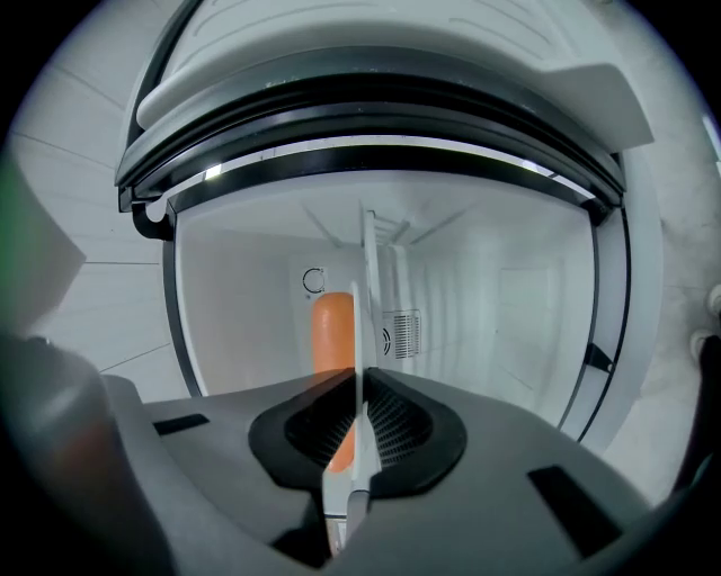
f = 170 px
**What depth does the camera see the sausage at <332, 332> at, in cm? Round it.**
About 13 cm.

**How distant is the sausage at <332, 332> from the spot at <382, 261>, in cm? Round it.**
About 20 cm.

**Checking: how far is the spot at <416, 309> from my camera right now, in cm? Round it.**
About 31 cm.

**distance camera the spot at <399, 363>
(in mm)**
About 318 mm.

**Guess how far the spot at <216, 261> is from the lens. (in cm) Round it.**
About 13 cm.

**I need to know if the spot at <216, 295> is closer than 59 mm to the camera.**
No.

